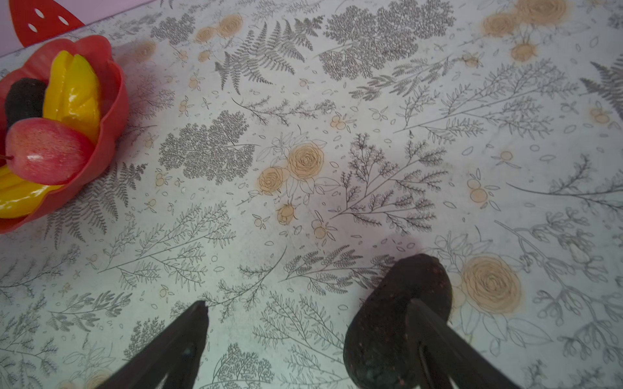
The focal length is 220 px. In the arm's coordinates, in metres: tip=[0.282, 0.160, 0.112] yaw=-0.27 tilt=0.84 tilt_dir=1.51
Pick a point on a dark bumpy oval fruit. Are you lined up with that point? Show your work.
Dark bumpy oval fruit: at (379, 368)
Spot straight below the gripper: (332, 293)
Gap right in the image: about 0.031 m
Gap up in the image: about -0.035 m
Image right, in the arm's axes = (cos(yaw), sin(yaw)) = (cos(-0.27), sin(-0.27)) = (0.964, -0.267)
Image up, in the arm's axes = (-sin(yaw), cos(yaw)) = (0.267, 0.964)
Move = gap right * image right + gap up * image up = 0.031 * (0.964, -0.267) + (-0.035) * (0.267, 0.964) = (0.021, -0.042) m
Goal = tip + move = (0.282, 0.160) + (0.021, -0.042) = (0.303, 0.118) m
Distance to move = sqrt(0.021^2 + (-0.042)^2) = 0.047 m
Lined up (within 0.02 m)? 0.047 >= 0.02, so no
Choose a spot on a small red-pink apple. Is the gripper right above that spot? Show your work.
Small red-pink apple: at (48, 151)
Spot straight below the gripper: (332, 293)
Gap right in the image: about -0.255 m
Gap up in the image: about 0.119 m
Image right, in the arm's axes = (cos(yaw), sin(yaw)) = (cos(-0.27), sin(-0.27)) = (0.964, -0.267)
Image up, in the arm's axes = (-sin(yaw), cos(yaw)) = (0.267, 0.964)
Move = gap right * image right + gap up * image up = -0.255 * (0.964, -0.267) + 0.119 * (0.267, 0.964) = (-0.214, 0.183) m
Goal = tip + move = (0.282, 0.160) + (-0.214, 0.183) = (0.068, 0.343) m
Distance to move = sqrt((-0.214)^2 + 0.183^2) = 0.282 m
Lined up (within 0.02 m)? 0.282 >= 0.02, so no
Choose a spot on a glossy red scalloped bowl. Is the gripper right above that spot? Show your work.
Glossy red scalloped bowl: at (91, 46)
Spot straight below the gripper: (332, 293)
Gap right in the image: about -0.301 m
Gap up in the image: about 0.286 m
Image right, in the arm's axes = (cos(yaw), sin(yaw)) = (cos(-0.27), sin(-0.27)) = (0.964, -0.267)
Image up, in the arm's axes = (-sin(yaw), cos(yaw)) = (0.267, 0.964)
Move = gap right * image right + gap up * image up = -0.301 * (0.964, -0.267) + 0.286 * (0.267, 0.964) = (-0.214, 0.356) m
Goal = tip + move = (0.282, 0.160) + (-0.214, 0.356) = (0.068, 0.516) m
Distance to move = sqrt((-0.214)^2 + 0.356^2) = 0.415 m
Lined up (within 0.02 m)? 0.415 >= 0.02, so no
